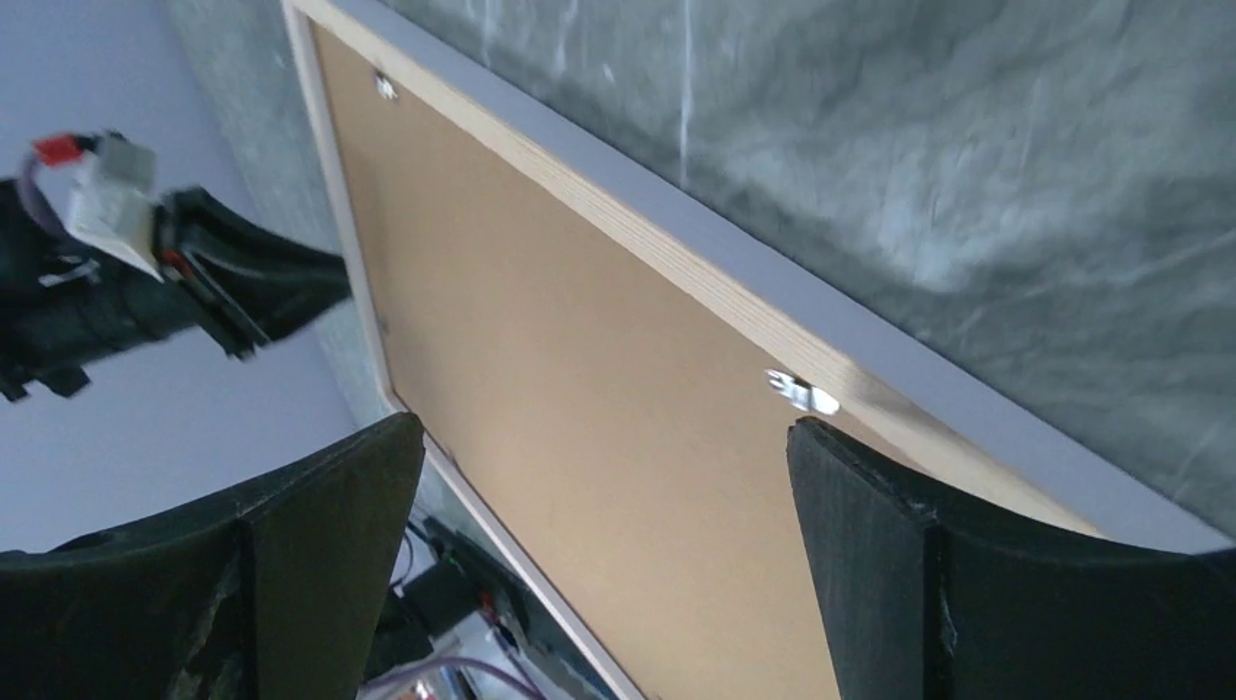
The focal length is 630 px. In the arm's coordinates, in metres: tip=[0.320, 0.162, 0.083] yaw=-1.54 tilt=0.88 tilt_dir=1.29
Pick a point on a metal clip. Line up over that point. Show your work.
Metal clip: pixel (809, 400)
Where the gripper would land: (759, 336)
Error right in the image ~ 0.015 m
Error up in the image ~ -0.017 m
Image right, in the arm's axes = (cos(yaw), sin(yaw)) = (cos(-1.54), sin(-1.54)) = (0.031, -1.000)
Image up, in the arm's axes = (-sin(yaw), cos(yaw)) = (1.000, 0.031)
Move = error right * image right + error up * image up = 0.015 * (0.031, -1.000) + (-0.017) * (1.000, 0.031) = (-0.017, -0.016) m
Target = tip + move = (0.320, 0.162) + (-0.017, -0.016) = (0.303, 0.146) m
Distance to move = sqrt((-0.017)**2 + (-0.016)**2) = 0.023 m
Already lined up (within 0.02 m)? 0.023 >= 0.02, so no
